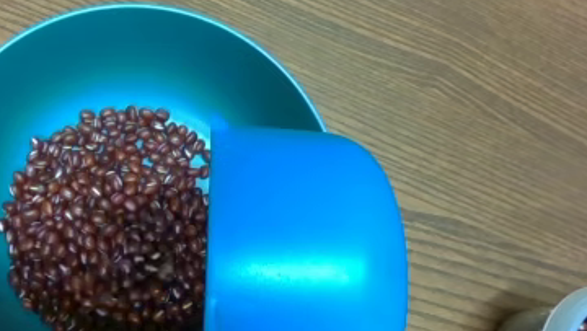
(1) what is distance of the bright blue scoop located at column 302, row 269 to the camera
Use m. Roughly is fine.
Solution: Around 0.11 m.
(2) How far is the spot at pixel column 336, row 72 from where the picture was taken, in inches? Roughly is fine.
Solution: Estimated at 14 in.
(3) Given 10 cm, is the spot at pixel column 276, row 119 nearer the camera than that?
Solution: No.
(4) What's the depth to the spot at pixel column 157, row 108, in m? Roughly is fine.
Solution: It's about 0.27 m away.
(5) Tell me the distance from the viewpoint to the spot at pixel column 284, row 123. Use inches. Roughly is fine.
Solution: Depth: 10 in.
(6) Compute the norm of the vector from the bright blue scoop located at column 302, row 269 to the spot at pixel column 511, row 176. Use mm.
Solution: I get 319 mm.
